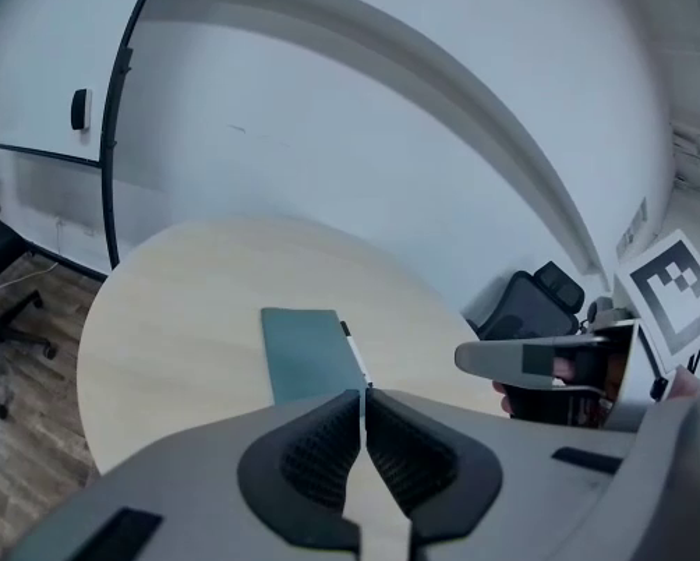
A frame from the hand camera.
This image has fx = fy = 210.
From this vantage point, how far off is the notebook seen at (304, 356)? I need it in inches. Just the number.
14
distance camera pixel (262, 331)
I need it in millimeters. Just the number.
370
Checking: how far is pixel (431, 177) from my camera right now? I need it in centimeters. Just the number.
83
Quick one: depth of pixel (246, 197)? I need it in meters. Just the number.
0.81
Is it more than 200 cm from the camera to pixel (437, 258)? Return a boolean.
False
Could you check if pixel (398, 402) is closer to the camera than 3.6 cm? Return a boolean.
False
